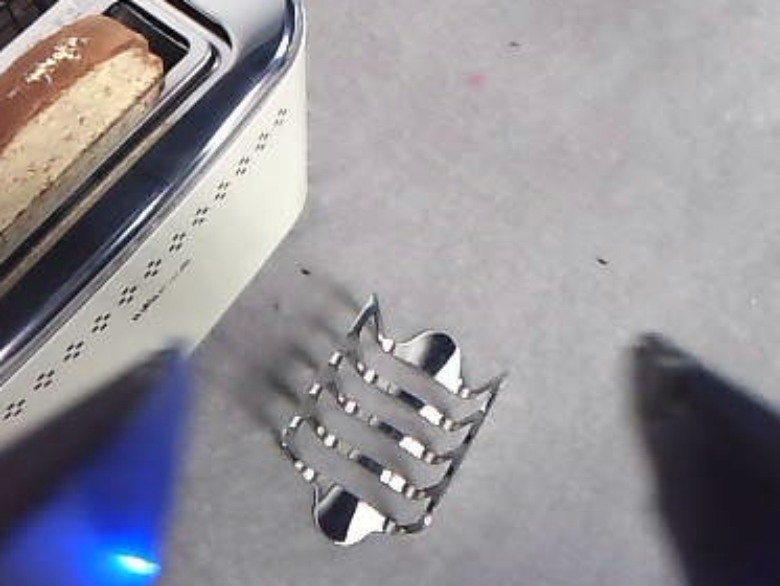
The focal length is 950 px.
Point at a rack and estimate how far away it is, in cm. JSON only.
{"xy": [392, 419], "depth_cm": 48.7}
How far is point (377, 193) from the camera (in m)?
0.543
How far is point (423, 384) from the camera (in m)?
0.496
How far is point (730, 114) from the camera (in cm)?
58.3
